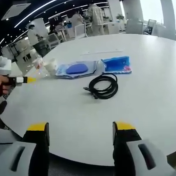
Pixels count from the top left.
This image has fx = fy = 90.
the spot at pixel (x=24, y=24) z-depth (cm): 317.7
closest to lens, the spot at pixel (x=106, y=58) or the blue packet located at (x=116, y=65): blue packet located at (x=116, y=65)
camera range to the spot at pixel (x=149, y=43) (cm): 55.1
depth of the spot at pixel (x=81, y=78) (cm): 36.7
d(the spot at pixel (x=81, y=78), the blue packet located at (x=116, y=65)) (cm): 16.0
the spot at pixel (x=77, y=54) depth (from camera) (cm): 57.8
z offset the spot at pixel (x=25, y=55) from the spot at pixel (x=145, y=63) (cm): 356.4
